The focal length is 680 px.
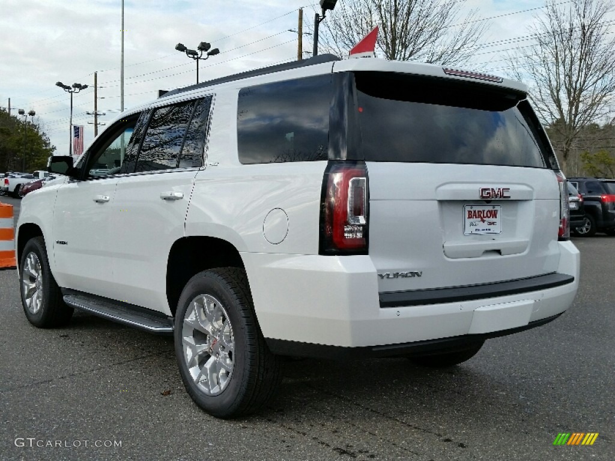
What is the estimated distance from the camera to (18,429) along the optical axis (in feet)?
11.7

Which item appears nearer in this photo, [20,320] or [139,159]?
[139,159]

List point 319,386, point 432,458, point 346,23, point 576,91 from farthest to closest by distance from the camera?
point 576,91 > point 346,23 > point 319,386 > point 432,458

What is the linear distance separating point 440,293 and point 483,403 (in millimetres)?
1164

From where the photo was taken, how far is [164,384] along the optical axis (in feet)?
14.5

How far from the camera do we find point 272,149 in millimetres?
3625

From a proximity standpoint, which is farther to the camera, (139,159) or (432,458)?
(139,159)

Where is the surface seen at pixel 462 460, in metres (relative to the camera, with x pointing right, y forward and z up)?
(0.74, 3.23, -1.10)

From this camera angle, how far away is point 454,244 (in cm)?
344

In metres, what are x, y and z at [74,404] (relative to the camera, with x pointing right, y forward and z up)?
(-1.38, 3.98, -1.03)

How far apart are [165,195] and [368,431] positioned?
1843mm

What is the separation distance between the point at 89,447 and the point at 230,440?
70cm

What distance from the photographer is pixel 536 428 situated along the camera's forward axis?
370 cm

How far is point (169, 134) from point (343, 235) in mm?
1867

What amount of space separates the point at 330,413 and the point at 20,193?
43568 mm

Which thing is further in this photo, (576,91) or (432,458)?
(576,91)

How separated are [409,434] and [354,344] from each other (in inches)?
29.7

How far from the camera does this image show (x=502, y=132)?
12.8ft

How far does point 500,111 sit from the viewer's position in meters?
3.96

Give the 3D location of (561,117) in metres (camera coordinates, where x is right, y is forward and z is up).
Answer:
(14.26, 37.84, 6.35)

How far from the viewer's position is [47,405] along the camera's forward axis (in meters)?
3.95

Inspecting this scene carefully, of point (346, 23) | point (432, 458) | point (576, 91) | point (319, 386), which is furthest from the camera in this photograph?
point (576, 91)

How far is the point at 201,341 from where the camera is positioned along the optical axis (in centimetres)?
396
